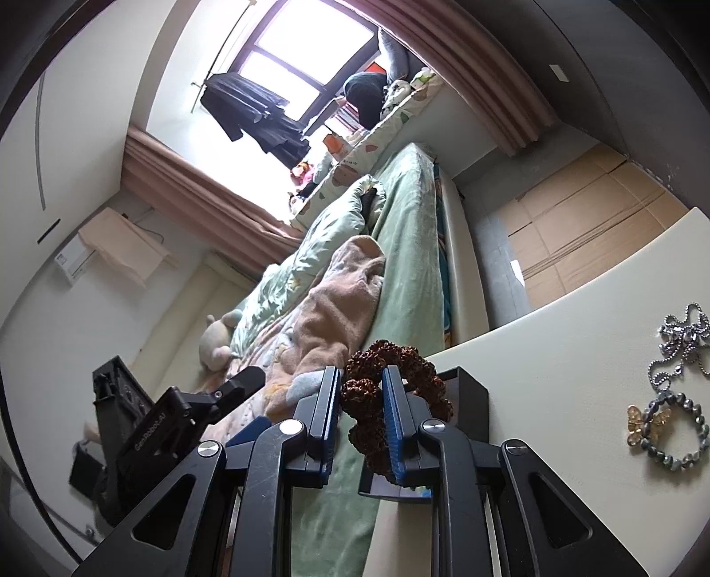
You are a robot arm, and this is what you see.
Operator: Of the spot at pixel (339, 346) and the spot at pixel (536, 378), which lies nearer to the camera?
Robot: The spot at pixel (536, 378).
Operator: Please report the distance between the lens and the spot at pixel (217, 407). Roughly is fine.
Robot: Approximately 15 cm.
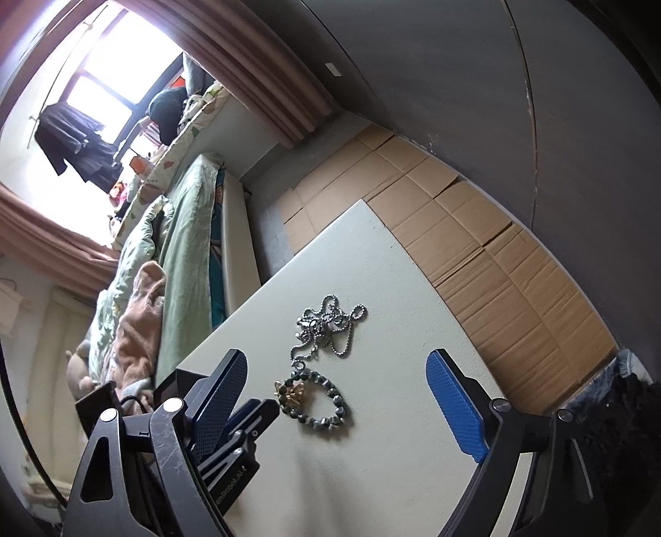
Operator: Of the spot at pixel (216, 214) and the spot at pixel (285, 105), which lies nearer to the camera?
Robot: The spot at pixel (216, 214).
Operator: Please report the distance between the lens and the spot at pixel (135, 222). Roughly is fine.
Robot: Approximately 141 cm.
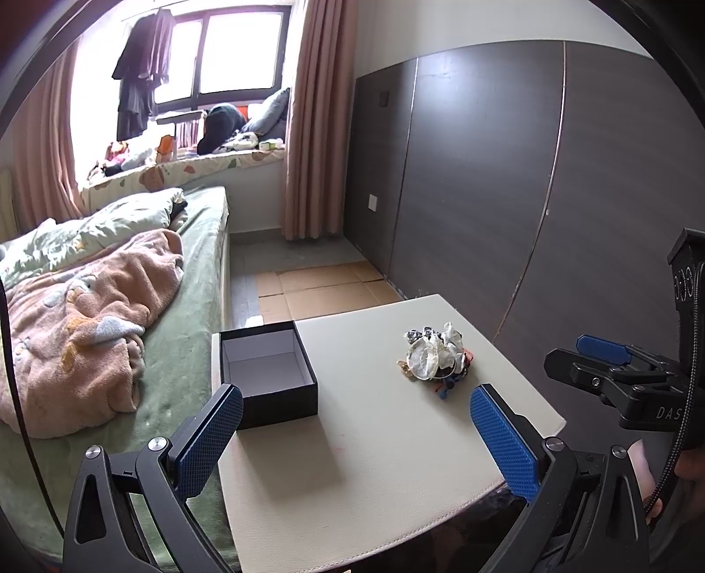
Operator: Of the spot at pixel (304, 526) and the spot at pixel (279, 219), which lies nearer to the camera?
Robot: The spot at pixel (304, 526).
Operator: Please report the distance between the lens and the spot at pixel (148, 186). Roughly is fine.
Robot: Approximately 121 cm.
